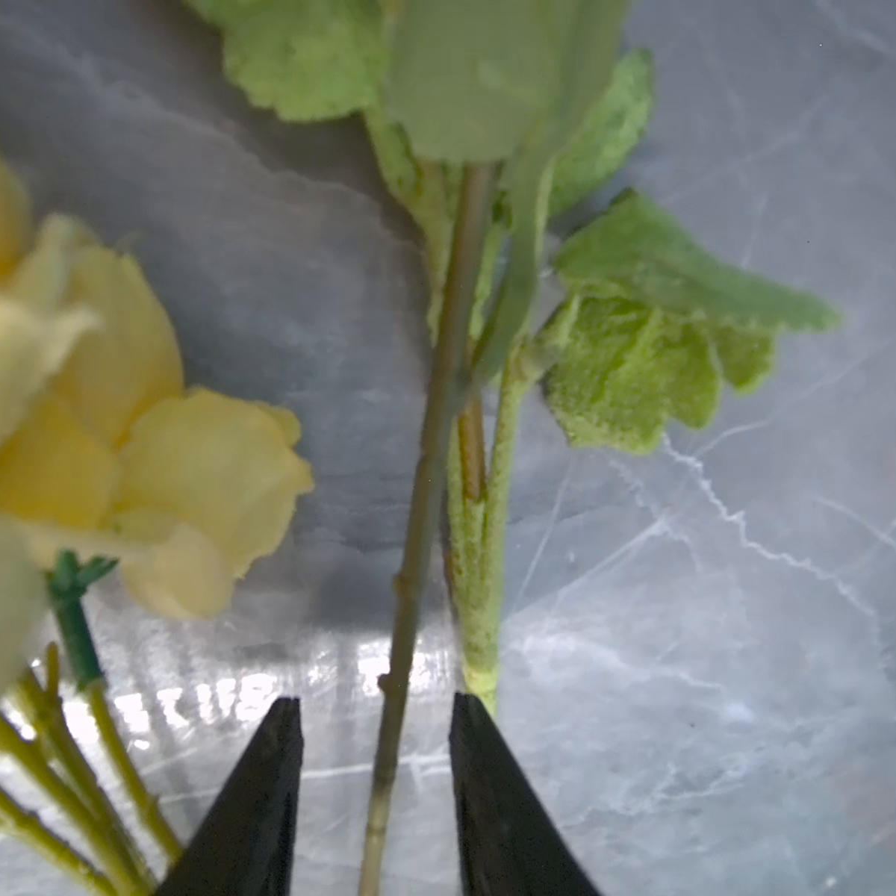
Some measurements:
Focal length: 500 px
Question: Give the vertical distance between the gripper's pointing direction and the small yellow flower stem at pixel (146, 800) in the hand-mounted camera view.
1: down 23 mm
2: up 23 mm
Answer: 1

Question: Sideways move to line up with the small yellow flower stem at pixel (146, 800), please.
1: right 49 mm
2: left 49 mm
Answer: 2

